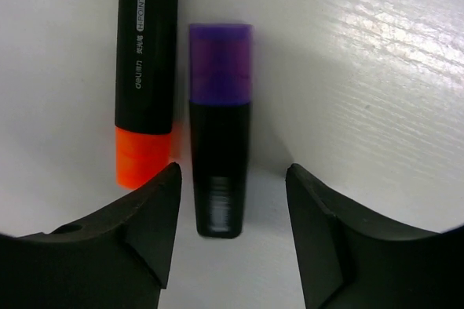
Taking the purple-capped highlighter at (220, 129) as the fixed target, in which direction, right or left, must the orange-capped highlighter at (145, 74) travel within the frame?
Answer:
right
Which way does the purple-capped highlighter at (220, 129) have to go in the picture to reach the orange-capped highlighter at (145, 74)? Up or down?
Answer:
up
